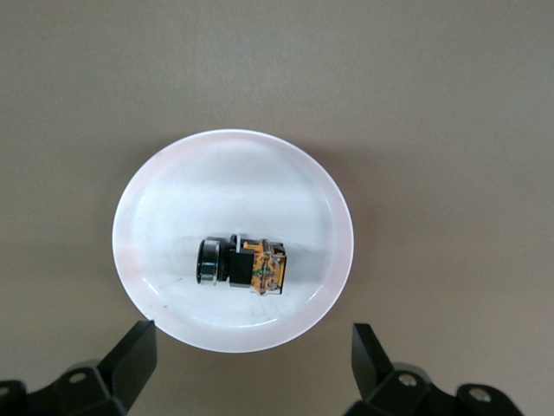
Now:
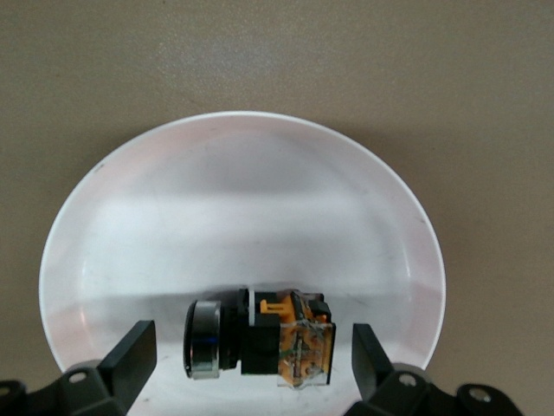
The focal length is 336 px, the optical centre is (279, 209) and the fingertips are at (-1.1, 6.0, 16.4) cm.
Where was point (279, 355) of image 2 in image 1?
[252, 273]
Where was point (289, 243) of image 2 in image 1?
[264, 210]
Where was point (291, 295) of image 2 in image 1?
[262, 241]
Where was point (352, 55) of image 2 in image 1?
[311, 100]
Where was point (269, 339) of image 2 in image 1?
[247, 262]
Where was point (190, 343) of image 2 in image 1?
[200, 262]
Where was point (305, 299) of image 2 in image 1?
[270, 244]
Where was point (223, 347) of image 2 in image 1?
[220, 266]
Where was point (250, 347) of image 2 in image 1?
[236, 266]
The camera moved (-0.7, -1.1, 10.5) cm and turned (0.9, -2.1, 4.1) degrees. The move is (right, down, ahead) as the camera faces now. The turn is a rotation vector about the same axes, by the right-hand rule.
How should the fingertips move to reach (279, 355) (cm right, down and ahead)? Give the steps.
In image 1: (252, 273)
Lens distortion: small
With the camera's turn undone = (252, 273) rotated by (-0.9, 2.1, -4.1) degrees = (269, 280)
Parallax in y = 280 - 355 = -75 px
Pixels from centre = 280 - 209 = 71 px
Depth = (focal length * move down - pixels from centre * move ahead) / parallax = (336 * (-1.1) - 71 * 10.5) / (-75) = (-369.6 - 745.5) / (-75) = -1115.1 / (-75) = 14.9 cm
Right of the camera = (x - centre x) * depth / focal length = (279 - 279) * 14.9 / 336 = 0.0 cm
Down from the camera = (y - centre y) * depth / focal length = (355 - 209) * 14.9 / 336 = 6.5 cm
Offset = (right, down, depth) - fingertips = (0.0, 6.5, 14.9) - (-1.1, 6.0, 16.4) = (1.1, 0.5, -1.5) cm
Between the fingers? yes
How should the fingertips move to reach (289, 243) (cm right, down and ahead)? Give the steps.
In image 1: (264, 210)
Lens distortion: small
With the camera's turn undone = (264, 210) rotated by (-0.9, 2.1, -4.1) degrees = (277, 216)
Parallax in y = 216 - 243 = -27 px
Pixels from centre = 216 - 209 = 7 px
Depth = (focal length * move down - pixels from centre * move ahead) / parallax = (336 * (-1.1) - 7 * 10.5) / (-27) = (-369.6 - 73.5) / (-27) = -443.1 / (-27) = 16.4 cm
Right of the camera = (x - centre x) * depth / focal length = (289 - 279) * 16.4 / 336 = 0.5 cm
Down from the camera = (y - centre y) * depth / focal length = (243 - 209) * 16.4 / 336 = 1.7 cm
Offset = (right, down, depth) - fingertips = (0.5, 1.7, 16.4) - (-1.1, 6.0, 16.4) = (1.6, -4.3, 0.0) cm
Between the fingers? no
